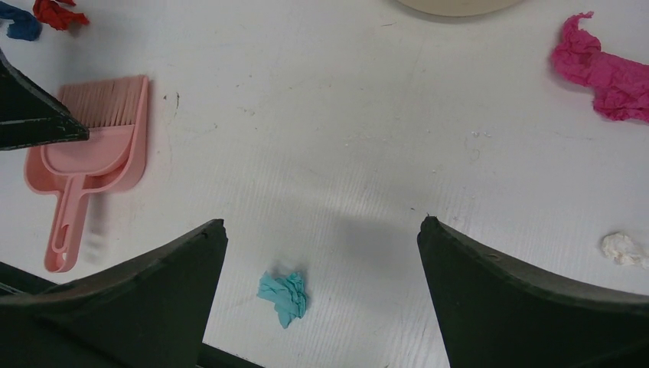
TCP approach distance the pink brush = 6 inches
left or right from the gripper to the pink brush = left
